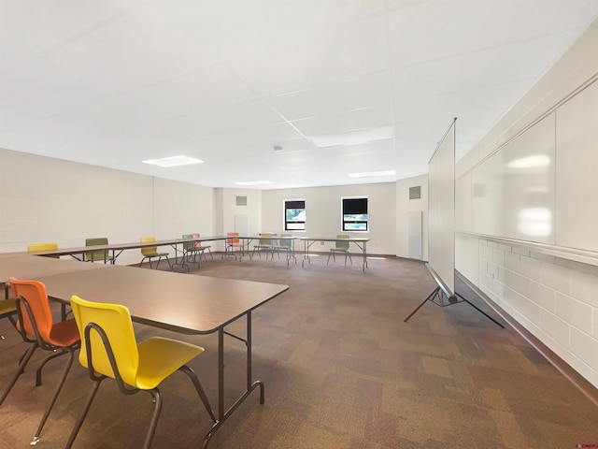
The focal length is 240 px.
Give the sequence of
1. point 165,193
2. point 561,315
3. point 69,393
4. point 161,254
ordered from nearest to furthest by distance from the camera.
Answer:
point 69,393, point 561,315, point 161,254, point 165,193

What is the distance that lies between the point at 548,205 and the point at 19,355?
510 centimetres

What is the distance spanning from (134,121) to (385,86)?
3238 mm

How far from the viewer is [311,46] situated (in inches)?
76.1

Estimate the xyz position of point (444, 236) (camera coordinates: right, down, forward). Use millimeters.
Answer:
(1648, 133, 2758)

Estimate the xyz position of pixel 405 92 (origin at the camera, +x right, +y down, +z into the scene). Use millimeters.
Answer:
(1156, -1429, 2627)

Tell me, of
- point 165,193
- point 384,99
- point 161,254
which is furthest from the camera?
point 165,193

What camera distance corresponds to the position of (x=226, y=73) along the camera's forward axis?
228cm

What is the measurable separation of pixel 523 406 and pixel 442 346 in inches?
31.8

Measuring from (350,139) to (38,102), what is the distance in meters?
4.11

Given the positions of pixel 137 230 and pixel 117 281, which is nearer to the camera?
pixel 117 281

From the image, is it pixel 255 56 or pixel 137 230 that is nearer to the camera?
pixel 255 56

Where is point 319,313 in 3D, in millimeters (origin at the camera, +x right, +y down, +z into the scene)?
(279, 1240, 3377)

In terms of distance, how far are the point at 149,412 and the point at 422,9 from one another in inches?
127

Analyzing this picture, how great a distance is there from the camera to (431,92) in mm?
2623

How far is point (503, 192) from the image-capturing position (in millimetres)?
3098

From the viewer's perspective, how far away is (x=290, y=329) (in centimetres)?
288

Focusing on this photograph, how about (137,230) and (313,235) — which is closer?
(137,230)

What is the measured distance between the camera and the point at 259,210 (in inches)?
424

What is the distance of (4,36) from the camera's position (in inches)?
70.1

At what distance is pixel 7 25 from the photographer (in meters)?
1.69

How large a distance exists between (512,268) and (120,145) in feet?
20.8

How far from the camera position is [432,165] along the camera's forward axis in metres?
3.58
